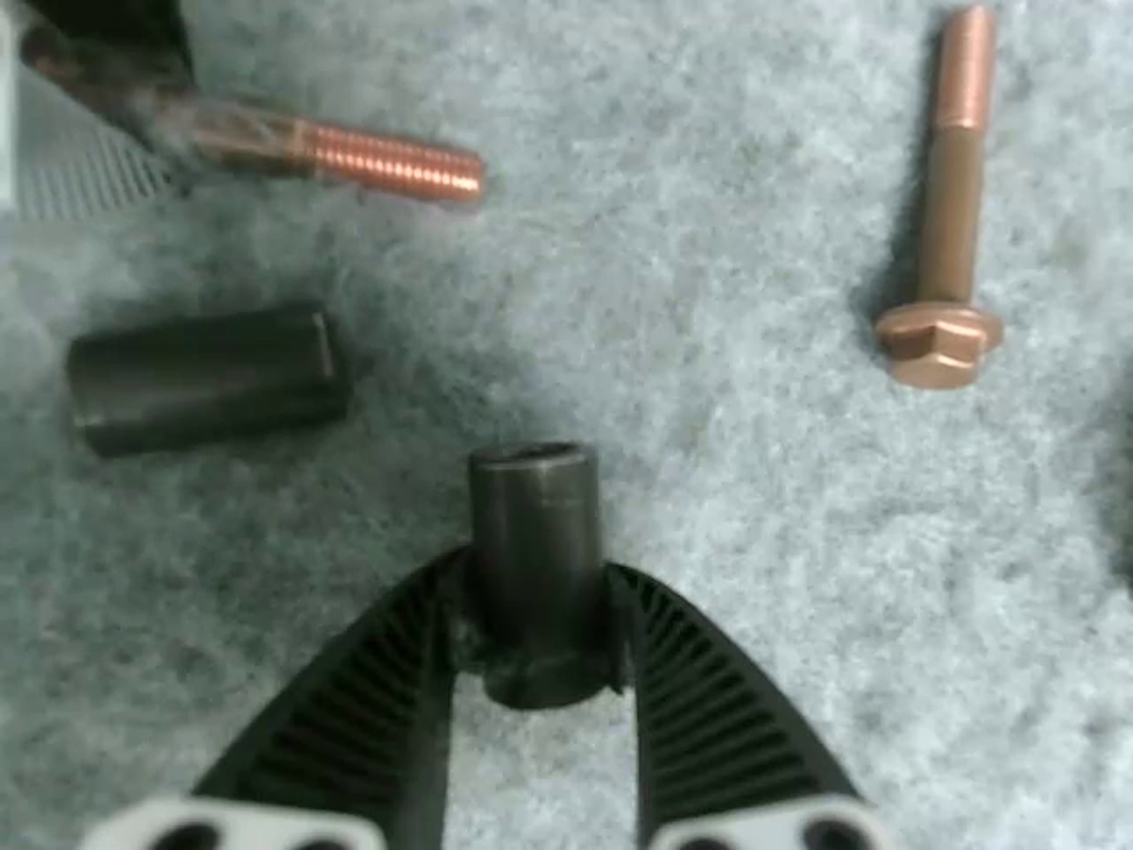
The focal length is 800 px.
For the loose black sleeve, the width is 1.8cm.
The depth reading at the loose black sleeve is 11.3cm.
